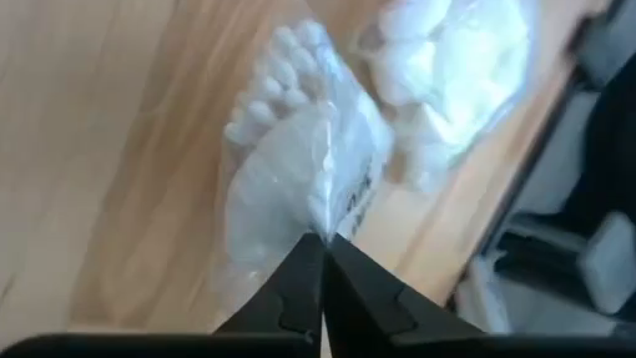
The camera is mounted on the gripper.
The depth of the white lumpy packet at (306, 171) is eleven centimetres.
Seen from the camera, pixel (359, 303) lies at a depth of seven centimetres.
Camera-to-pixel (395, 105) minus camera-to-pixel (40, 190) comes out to five centimetres.
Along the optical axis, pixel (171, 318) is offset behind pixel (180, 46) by three centimetres.
